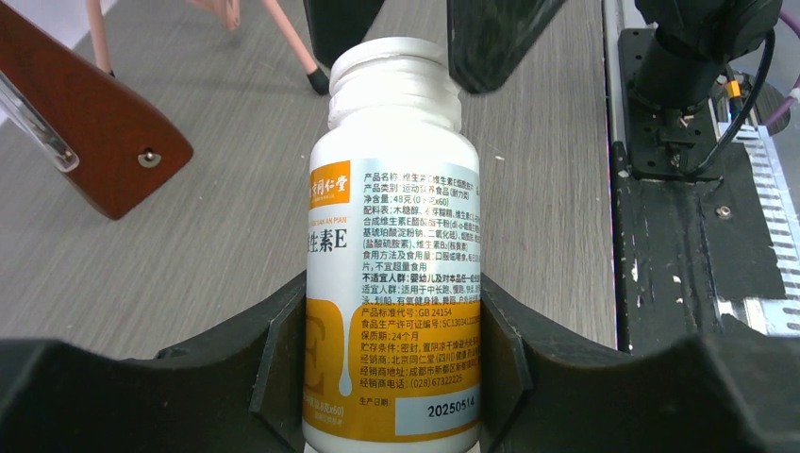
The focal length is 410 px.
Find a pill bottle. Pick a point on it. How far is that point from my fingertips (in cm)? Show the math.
Where the fingertips would meet: at (391, 277), depth ≈ 14.9 cm
Pill bottle: at (392, 294), depth ≈ 9.2 cm
Ahead = object depth - fingertip depth = 9.2 - 14.9 = -5.7 cm
Right of the fingertips ≈ 0.2 cm
Down from the fingertips ≈ -0.3 cm
Distance = √(ahead² + right² + down²) = √((-5.7)² + 0.2² + (-0.3)²) = 5.7 cm
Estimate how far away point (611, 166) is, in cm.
36.5
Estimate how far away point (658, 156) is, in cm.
35.0
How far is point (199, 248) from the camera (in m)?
0.372
